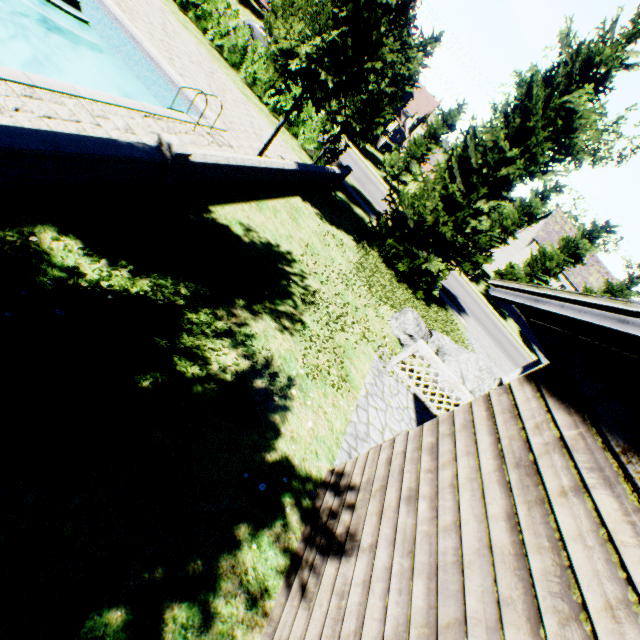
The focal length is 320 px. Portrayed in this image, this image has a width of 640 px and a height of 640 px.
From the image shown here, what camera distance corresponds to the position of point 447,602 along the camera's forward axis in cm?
221

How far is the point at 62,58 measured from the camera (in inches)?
366

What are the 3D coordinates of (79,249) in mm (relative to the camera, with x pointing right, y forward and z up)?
(-3262, 4340, 956)

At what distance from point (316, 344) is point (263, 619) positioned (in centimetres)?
450

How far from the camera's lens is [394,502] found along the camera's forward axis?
133 inches

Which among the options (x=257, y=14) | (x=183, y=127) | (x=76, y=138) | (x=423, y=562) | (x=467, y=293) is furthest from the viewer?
(x=257, y=14)

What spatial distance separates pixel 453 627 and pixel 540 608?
57cm

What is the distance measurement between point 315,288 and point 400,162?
2796 cm

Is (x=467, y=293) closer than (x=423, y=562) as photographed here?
No

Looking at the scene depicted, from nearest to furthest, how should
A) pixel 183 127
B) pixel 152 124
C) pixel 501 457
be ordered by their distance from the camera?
1. pixel 501 457
2. pixel 152 124
3. pixel 183 127

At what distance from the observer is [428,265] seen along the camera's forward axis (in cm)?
1297

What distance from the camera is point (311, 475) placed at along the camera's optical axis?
484 centimetres

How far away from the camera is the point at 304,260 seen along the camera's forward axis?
902cm

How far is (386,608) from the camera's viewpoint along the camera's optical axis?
2.50 metres

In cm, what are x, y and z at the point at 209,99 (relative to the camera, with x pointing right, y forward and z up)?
(-389, 1127, 777)

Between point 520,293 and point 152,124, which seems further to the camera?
point 152,124

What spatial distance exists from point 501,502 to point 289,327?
481cm

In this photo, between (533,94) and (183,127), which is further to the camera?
(533,94)

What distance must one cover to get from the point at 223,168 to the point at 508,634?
8397 millimetres

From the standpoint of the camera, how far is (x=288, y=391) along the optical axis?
555 cm

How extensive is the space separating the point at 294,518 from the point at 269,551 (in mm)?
540

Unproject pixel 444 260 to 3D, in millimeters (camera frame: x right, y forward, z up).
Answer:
(5736, 14742, 2741)

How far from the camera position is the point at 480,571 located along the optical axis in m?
2.22
